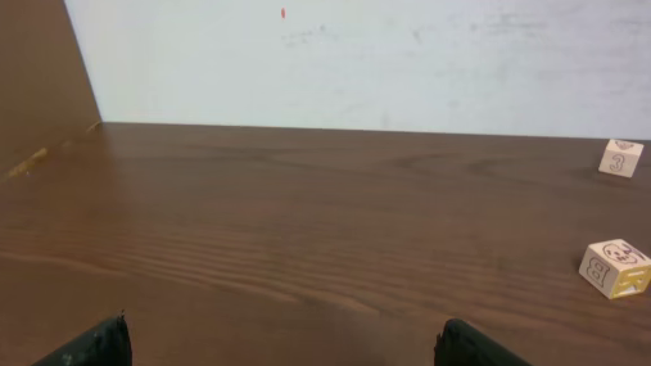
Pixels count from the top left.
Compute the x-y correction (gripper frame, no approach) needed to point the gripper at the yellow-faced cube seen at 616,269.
24.0 cm right, then 10.7 cm down
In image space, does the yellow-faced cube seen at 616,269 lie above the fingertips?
yes
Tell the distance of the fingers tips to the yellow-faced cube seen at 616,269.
31.5 cm
